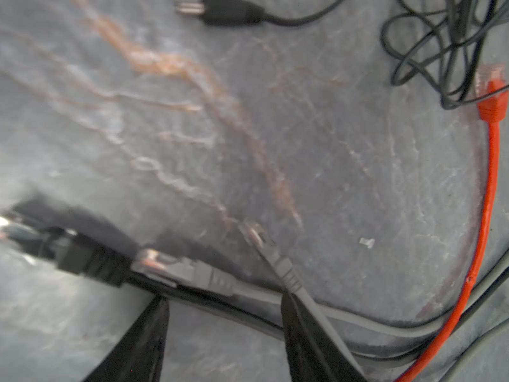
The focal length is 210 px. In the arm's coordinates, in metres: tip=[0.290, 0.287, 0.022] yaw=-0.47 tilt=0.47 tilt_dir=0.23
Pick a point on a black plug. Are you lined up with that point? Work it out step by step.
Black plug: pixel (226, 13)
Spot straight below the gripper: (216, 295)
Gap right in the image ≈ 0.003 m
Gap up in the image ≈ 0.110 m
Image right, in the arm's axes = (cos(yaw), sin(yaw)) = (cos(-0.47), sin(-0.47)) = (0.892, -0.453)
Image up, in the arm's axes = (-sin(yaw), cos(yaw)) = (0.453, 0.892)
Move = gap right × image right + gap up × image up = 0.003 × (0.892, -0.453) + 0.110 × (0.453, 0.892) = (0.053, 0.097) m
Target = tip + move = (0.290, 0.287) + (0.053, 0.097) = (0.343, 0.384) m
Length of the move = √(0.053² + 0.097²) = 0.111 m
Lined up (within 0.02 m)? 0.111 ≥ 0.02, so no
